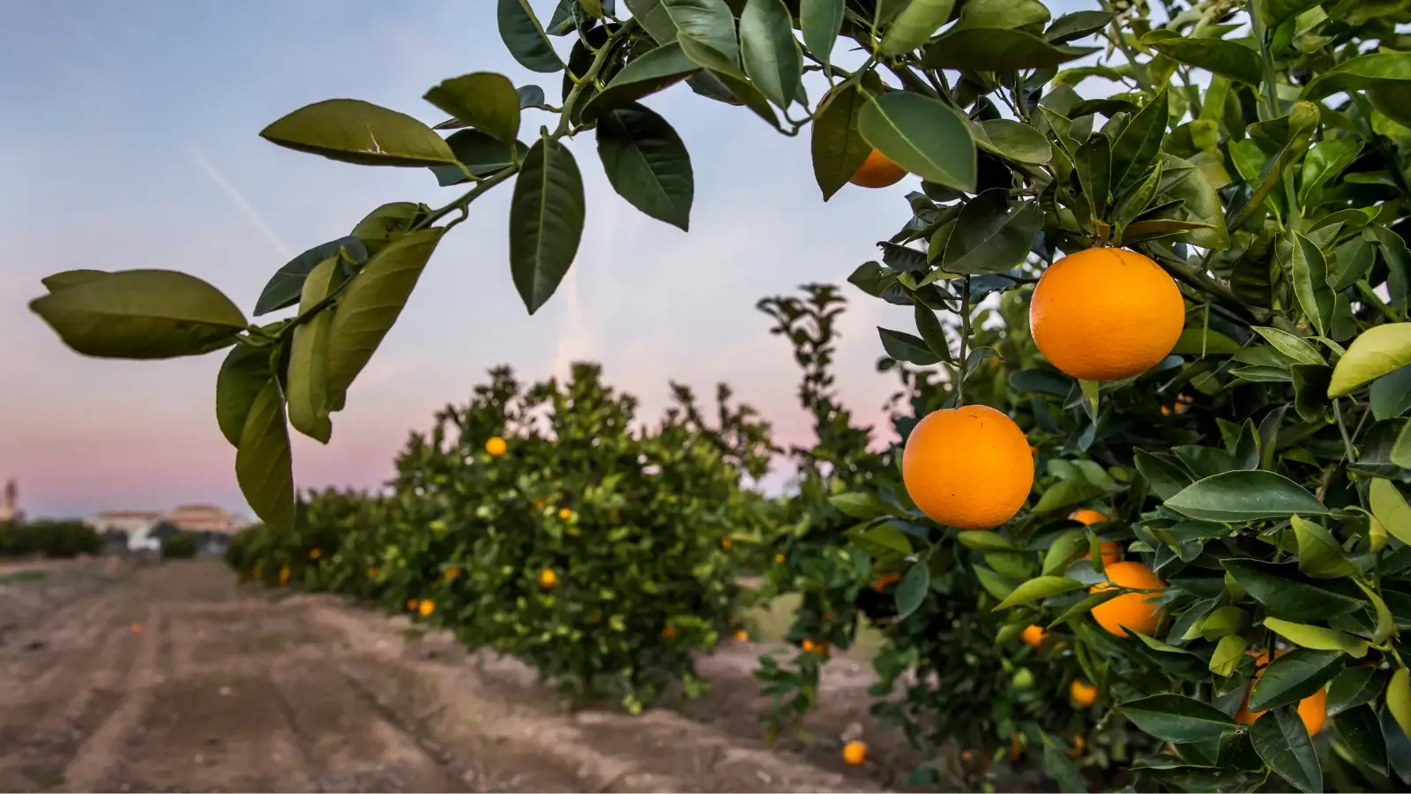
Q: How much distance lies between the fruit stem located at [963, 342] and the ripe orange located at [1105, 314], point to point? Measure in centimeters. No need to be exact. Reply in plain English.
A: The segment joining the fruit stem located at [963, 342] and the ripe orange located at [1105, 314] has a length of 8 centimetres.
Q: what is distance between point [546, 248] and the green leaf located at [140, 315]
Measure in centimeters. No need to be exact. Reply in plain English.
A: distance from point [546, 248] to the green leaf located at [140, 315] is roughly 17 centimetres
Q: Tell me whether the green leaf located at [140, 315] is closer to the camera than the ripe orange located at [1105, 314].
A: yes
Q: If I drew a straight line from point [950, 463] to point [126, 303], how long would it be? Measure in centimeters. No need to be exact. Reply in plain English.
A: The straight-line distance between point [950, 463] and point [126, 303] is 43 centimetres.
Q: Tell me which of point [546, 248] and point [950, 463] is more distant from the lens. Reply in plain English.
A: Comparing how far point [546, 248] and point [950, 463] are from the camera, the farther is point [950, 463].
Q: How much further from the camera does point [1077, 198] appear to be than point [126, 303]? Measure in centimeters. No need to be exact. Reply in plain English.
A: The front-to-back separation from point [126, 303] back to point [1077, 198] is 15 centimetres.
